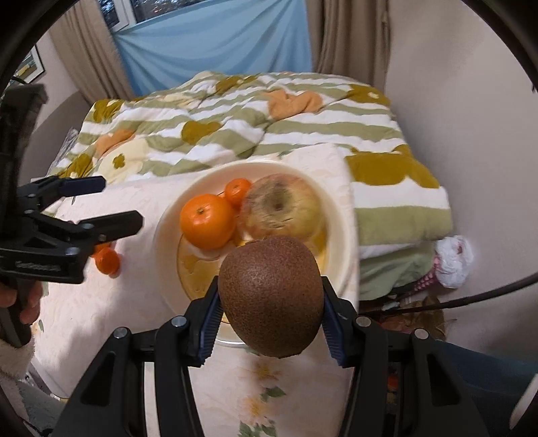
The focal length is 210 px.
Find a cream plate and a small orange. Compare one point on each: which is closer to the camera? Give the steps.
Cream plate: pixel (214, 181), depth ≈ 23.9 cm
Small orange: pixel (206, 217), depth ≈ 18.6 cm
Compare the depths: 18.6 < 23.9
Closer to the camera: small orange
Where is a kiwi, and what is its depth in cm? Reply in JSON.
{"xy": [269, 279], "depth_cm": 9.0}
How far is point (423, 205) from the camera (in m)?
0.323
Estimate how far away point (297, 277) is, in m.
0.093
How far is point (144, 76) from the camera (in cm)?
100.9
